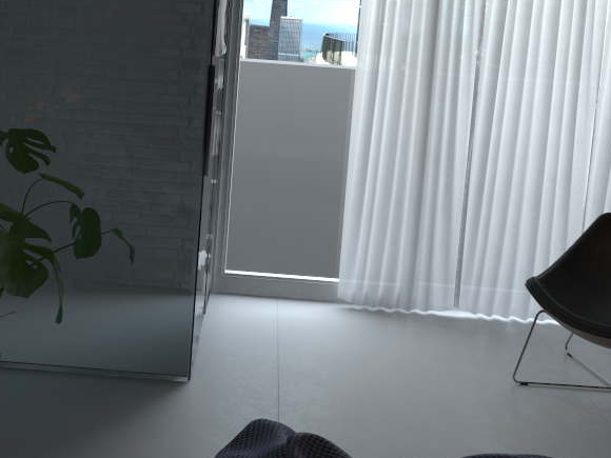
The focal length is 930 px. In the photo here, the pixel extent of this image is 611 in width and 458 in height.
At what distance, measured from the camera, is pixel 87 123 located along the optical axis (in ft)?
11.7

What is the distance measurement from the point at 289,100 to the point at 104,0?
1538 millimetres

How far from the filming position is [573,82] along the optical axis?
4.72 m

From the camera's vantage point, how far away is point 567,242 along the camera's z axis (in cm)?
492

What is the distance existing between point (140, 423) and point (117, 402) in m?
0.19

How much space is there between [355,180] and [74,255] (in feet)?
5.50

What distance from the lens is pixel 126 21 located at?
3488 mm

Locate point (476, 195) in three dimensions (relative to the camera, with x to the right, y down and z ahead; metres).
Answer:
(0.87, -0.18, 4.84)

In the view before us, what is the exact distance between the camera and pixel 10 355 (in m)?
3.78

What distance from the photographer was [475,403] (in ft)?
12.8

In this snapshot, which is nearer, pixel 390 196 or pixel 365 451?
pixel 365 451

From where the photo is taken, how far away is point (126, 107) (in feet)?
11.7

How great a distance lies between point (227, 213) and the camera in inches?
193

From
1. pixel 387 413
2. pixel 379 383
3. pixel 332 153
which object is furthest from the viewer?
pixel 332 153

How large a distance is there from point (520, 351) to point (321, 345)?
95cm

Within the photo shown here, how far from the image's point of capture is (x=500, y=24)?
15.1ft

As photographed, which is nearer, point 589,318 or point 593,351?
point 589,318

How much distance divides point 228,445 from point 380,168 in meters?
2.93

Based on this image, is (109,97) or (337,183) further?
(337,183)

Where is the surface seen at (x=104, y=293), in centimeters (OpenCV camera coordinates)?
(-80, 26, 373)

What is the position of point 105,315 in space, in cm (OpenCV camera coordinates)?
(-80, 34, 375)

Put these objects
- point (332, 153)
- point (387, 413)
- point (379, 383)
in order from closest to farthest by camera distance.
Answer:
point (387, 413) < point (379, 383) < point (332, 153)

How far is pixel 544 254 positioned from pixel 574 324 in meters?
1.12
